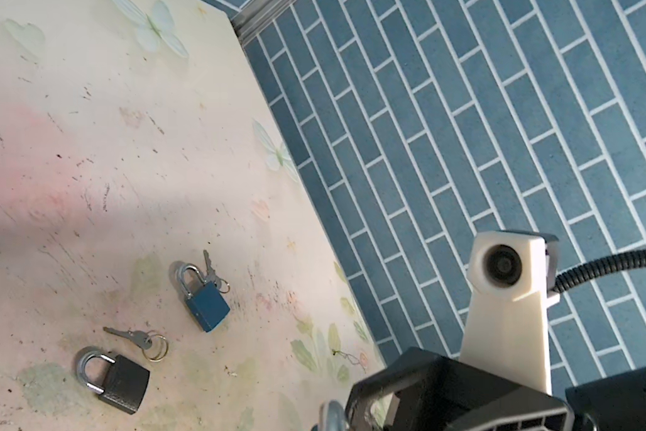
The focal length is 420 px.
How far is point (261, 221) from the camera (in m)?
0.565
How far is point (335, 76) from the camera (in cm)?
74.4
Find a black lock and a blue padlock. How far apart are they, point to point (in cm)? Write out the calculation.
Black lock: at (124, 387), depth ≈ 31.0 cm
Blue padlock: at (207, 306), depth ≈ 41.2 cm
Difference in the image plane ≈ 5.0 cm
Depth difference = 41.2 - 31.0 = 10.2 cm
Total distance = sqrt(difference in the image plane^2 + depth difference^2) = sqrt(5.0^2 + 10.2^2) = 11.4 cm
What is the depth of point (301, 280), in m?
0.596
